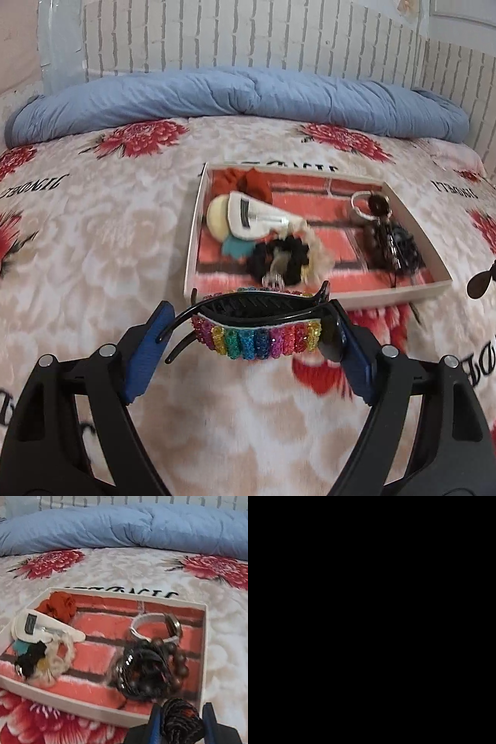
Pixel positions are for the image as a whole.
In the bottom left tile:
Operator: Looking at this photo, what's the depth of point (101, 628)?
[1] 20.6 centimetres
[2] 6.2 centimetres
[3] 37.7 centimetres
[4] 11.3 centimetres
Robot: [3] 37.7 centimetres
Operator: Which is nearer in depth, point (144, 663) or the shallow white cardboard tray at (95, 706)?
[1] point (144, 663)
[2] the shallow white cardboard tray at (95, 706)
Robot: [2] the shallow white cardboard tray at (95, 706)
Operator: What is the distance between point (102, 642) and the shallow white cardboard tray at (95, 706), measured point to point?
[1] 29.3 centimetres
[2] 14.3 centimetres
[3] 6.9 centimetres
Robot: [2] 14.3 centimetres
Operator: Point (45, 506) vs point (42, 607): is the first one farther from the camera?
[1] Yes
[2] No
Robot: [1] Yes
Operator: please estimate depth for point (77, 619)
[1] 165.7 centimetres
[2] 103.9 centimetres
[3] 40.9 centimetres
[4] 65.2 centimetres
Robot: [3] 40.9 centimetres
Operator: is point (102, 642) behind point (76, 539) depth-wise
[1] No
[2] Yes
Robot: [1] No
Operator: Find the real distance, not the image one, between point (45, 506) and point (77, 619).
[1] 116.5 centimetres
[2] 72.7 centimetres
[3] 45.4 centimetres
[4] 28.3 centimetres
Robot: [1] 116.5 centimetres
